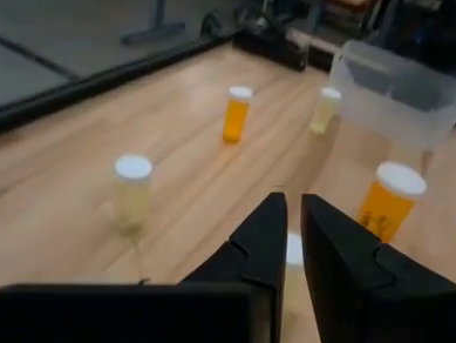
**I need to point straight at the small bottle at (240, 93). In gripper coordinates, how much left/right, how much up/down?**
Left: 3.6 cm, down: 3.1 cm.

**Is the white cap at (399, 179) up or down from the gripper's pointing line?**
Down.

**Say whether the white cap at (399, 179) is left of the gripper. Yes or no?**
No.

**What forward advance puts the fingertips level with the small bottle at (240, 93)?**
32.0 cm.

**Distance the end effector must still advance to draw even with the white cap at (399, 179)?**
21.7 cm.

